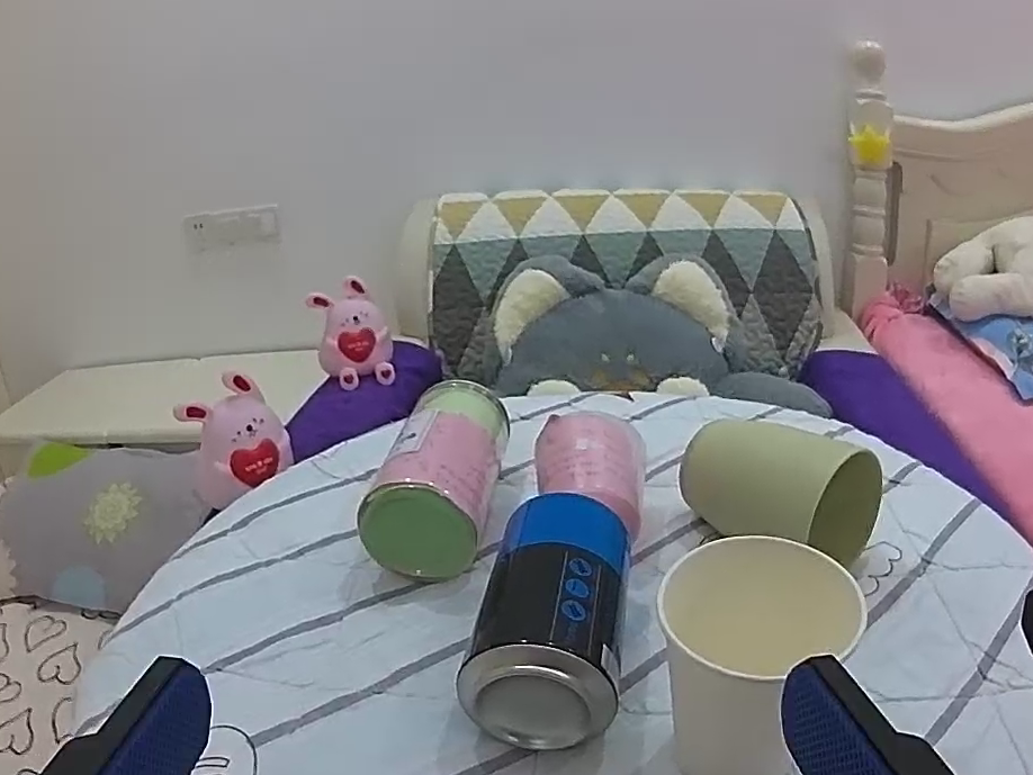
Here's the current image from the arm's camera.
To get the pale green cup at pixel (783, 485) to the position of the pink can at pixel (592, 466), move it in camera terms 9.3 cm to the left, 1.0 cm up and 4.6 cm forward.
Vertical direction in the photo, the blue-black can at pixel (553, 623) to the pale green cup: up.
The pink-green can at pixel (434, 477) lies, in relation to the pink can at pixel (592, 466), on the left side of it in the image.
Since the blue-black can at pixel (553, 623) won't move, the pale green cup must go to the left in the image to meet it.
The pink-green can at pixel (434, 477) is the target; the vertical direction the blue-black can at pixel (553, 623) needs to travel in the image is up.
